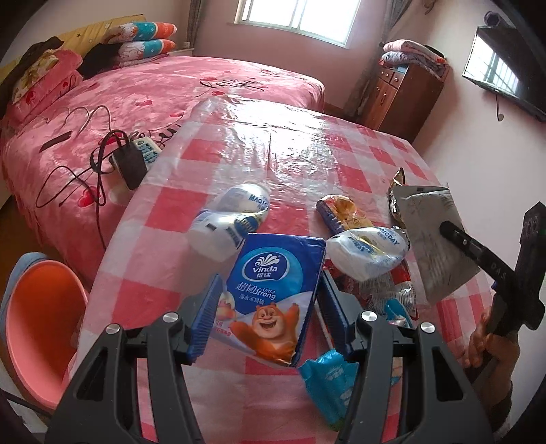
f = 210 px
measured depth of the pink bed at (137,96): 61.9cm
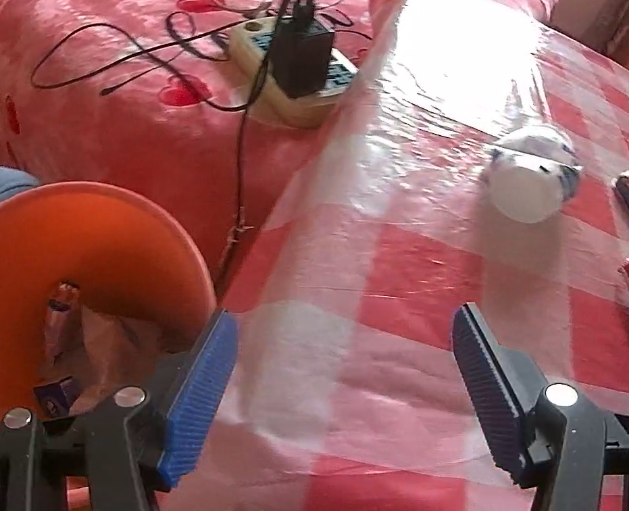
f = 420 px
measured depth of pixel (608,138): 30.4cm
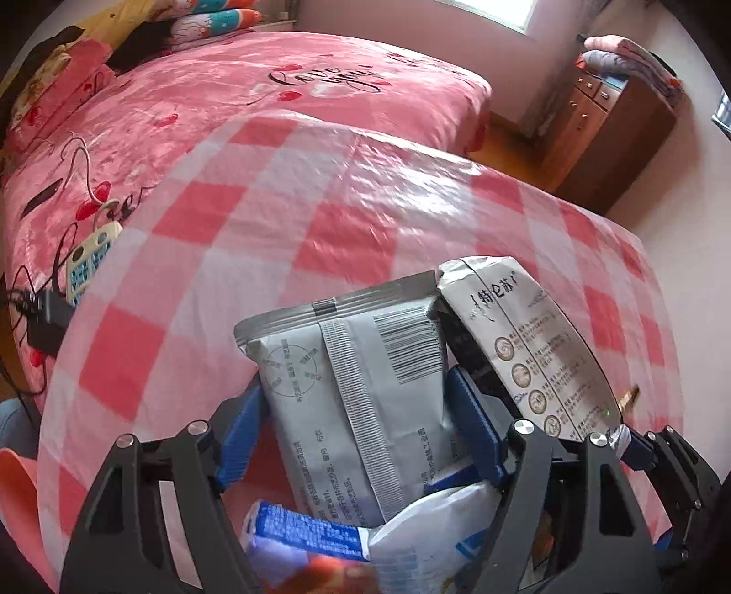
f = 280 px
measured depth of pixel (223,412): 8.1cm
